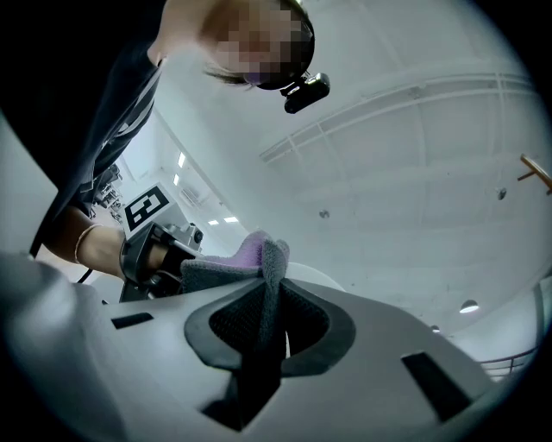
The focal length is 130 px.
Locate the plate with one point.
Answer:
(312, 277)

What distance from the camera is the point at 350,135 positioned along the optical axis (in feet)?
5.807

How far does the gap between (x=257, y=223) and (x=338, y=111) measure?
7.794ft

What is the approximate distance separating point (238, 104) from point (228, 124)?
436 mm

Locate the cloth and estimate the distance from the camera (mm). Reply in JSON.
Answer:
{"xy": [268, 275], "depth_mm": 101}

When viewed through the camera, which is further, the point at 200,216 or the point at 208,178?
the point at 200,216

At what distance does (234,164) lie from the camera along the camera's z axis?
7.706 feet

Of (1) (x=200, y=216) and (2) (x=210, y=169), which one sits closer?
(2) (x=210, y=169)

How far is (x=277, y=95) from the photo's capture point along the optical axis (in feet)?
5.427

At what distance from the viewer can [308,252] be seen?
3663 mm

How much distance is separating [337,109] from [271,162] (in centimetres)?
174.6

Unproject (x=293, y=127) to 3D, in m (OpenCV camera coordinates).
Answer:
(0.360, -1.478, 1.923)

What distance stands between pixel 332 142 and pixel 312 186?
106.5 centimetres

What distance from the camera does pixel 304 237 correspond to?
355.2 centimetres

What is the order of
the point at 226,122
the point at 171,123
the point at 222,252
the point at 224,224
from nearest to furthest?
the point at 171,123
the point at 226,122
the point at 224,224
the point at 222,252

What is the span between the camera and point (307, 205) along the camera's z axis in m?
3.349

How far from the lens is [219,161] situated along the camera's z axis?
216.8 centimetres

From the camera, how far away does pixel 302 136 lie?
6.460 feet

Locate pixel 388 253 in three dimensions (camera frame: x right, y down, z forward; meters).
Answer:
(3.199, 1.031, 2.817)
